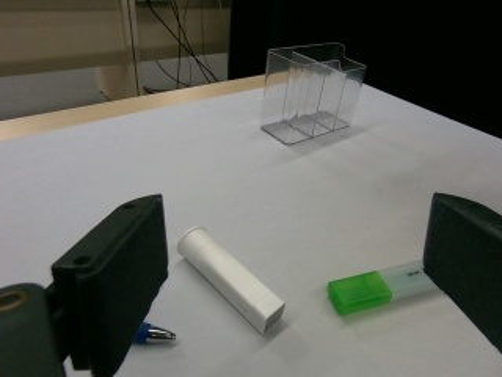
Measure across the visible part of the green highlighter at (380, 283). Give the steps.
Real size ≈ 2.3 cm
Edges: (377, 271), (385, 303)
Size in the image = √((385 − 377)² + (303 − 271)²) = 33 px
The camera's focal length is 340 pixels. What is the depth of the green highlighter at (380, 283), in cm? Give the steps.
Depth = focal length × real size ÷ size in the image = 340 × 2.3 ÷ 33 = 23.7 cm
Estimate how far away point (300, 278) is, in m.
0.260
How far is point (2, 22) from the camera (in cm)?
126.4
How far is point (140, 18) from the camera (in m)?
1.533
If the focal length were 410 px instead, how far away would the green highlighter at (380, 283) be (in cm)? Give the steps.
Depth = focal length × real size ÷ size in the image = 410 × 2.3 ÷ 33 = 28.6 cm
